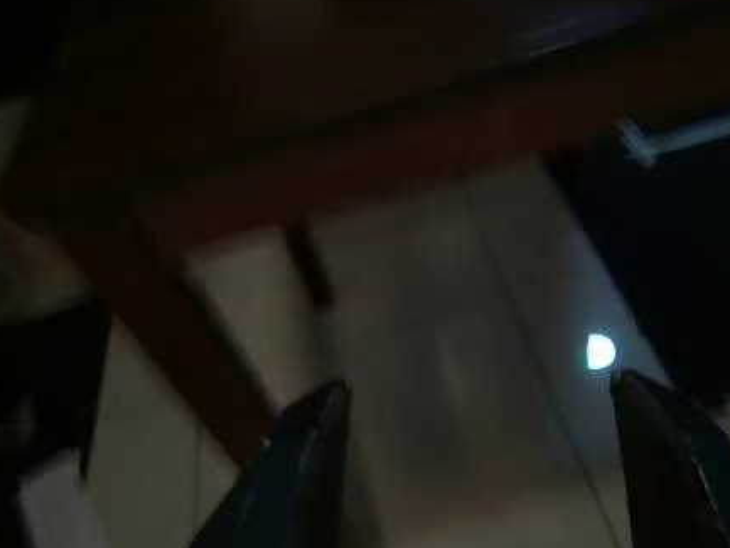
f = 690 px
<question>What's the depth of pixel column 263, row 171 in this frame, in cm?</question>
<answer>32.2 cm</answer>
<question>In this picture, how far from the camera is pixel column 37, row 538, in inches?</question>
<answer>37.6 in</answer>
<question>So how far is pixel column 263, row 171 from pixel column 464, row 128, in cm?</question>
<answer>9.3 cm</answer>
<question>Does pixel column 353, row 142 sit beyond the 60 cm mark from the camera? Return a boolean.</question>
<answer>False</answer>
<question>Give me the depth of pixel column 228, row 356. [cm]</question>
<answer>41.7 cm</answer>
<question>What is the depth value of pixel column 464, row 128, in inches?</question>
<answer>12.4 in</answer>
